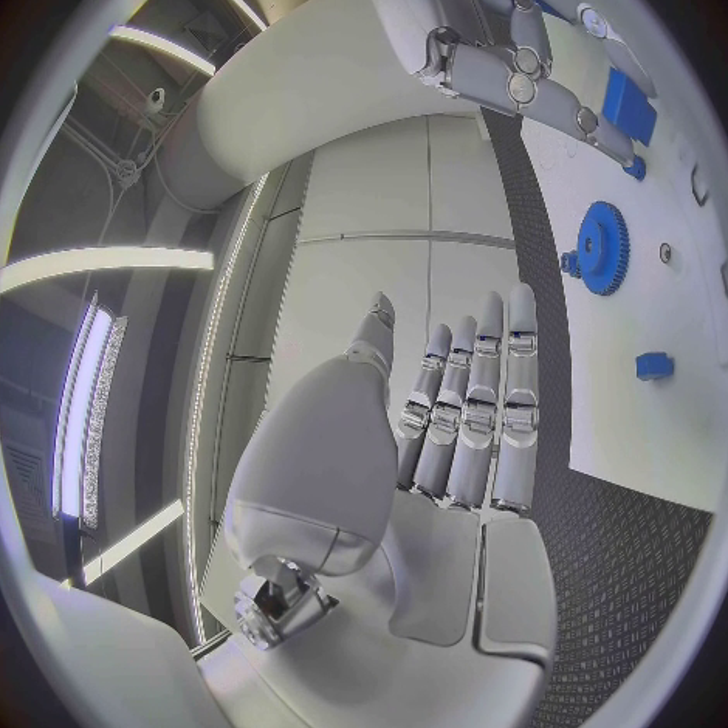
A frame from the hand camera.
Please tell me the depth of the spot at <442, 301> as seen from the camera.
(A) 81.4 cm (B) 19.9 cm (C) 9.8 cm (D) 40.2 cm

A

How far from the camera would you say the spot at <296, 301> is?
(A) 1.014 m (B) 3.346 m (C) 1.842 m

A

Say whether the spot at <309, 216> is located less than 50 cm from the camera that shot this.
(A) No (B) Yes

A

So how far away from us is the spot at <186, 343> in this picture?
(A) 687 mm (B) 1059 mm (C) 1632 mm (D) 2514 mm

B

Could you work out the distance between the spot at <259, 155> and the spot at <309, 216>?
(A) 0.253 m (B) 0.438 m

B

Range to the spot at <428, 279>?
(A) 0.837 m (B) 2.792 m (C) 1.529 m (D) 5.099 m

A

